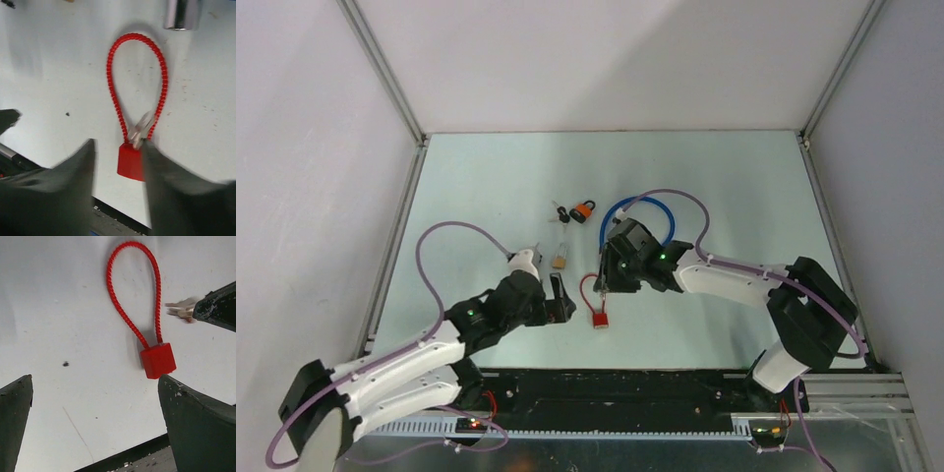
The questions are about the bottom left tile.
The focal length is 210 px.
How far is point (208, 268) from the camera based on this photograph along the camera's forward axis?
0.268 meters

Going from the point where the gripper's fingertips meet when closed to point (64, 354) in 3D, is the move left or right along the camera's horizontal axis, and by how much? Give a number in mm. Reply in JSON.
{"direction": "left", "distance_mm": 34}

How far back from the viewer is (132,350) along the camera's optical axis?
0.229m

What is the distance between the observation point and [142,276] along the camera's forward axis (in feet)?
0.728

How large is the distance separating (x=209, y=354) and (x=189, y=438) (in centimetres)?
21.2

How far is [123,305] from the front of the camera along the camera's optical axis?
0.216 meters

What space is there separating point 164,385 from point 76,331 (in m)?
0.098

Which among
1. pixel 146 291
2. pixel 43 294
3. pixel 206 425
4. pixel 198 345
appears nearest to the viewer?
pixel 206 425

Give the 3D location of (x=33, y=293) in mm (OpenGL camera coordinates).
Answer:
(-71, 51, -170)

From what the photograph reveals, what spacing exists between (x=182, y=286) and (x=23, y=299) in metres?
0.177

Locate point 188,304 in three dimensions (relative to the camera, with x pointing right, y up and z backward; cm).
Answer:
(8.2, 5.9, -26.0)

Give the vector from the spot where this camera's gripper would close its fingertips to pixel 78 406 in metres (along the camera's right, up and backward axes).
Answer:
(-0.023, -0.032, -0.058)

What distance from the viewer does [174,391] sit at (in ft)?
0.398

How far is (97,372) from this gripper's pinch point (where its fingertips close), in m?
0.063

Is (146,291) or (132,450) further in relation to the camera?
(132,450)

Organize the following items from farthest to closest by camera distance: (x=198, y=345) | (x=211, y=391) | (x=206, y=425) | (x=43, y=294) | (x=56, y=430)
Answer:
(x=211, y=391) > (x=198, y=345) > (x=56, y=430) > (x=43, y=294) > (x=206, y=425)

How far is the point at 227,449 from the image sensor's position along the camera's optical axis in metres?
0.074

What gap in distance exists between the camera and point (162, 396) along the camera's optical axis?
0.466 ft

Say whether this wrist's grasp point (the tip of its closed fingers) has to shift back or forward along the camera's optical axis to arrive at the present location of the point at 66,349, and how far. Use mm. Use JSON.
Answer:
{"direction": "forward", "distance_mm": 44}

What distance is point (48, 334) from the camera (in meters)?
0.182

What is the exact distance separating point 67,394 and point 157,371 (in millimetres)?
94

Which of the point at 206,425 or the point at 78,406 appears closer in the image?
the point at 206,425

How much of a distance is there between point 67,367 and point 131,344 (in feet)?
0.238

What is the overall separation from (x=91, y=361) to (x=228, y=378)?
8.59 inches

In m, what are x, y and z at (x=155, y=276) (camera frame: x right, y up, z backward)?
(0.038, 0.081, -0.225)

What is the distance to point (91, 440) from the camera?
0.720ft

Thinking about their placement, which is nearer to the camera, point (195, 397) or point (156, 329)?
point (195, 397)
